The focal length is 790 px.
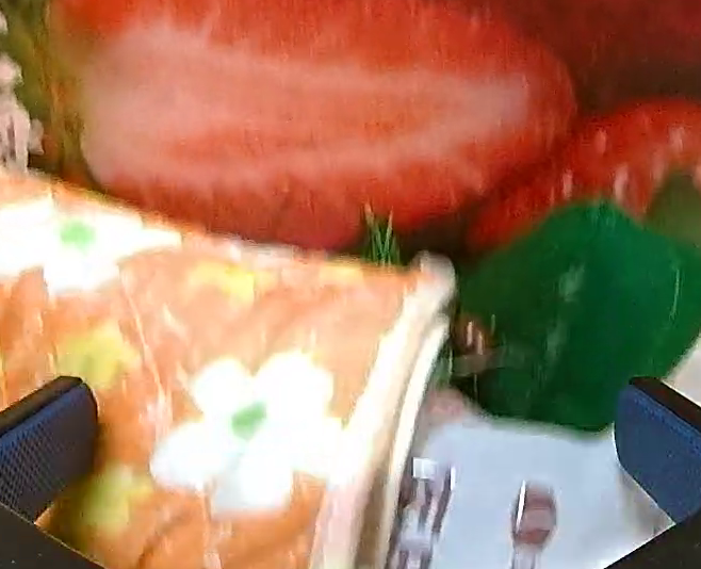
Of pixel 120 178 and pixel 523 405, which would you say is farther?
pixel 120 178

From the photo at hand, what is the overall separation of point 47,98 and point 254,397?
143 mm

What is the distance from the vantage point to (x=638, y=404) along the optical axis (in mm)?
126

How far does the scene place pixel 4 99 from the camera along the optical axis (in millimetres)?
246

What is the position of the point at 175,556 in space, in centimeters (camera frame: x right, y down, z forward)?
(-3.2, 5.0, 13.7)

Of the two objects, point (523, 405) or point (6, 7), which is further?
point (6, 7)

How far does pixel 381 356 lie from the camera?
0.159m

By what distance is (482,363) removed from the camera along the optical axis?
0.184 m

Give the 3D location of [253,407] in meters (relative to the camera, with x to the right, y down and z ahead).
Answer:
(-0.019, 0.024, 0.152)

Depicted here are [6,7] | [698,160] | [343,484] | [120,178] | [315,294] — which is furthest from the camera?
[120,178]

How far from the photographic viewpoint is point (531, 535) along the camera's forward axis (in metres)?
0.152

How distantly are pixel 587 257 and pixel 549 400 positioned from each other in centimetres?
3.5

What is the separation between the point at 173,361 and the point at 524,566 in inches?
3.24

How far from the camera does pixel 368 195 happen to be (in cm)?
23.4

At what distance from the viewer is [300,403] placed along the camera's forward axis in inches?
5.95

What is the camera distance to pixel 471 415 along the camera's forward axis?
183 millimetres

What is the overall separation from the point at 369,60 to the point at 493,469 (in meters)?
0.107

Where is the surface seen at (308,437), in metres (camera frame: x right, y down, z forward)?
(-0.008, 0.028, 0.145)

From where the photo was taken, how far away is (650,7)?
0.172 meters

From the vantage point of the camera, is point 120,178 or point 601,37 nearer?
point 601,37

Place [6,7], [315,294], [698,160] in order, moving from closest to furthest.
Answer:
[315,294], [698,160], [6,7]

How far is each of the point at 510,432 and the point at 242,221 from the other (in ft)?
0.389
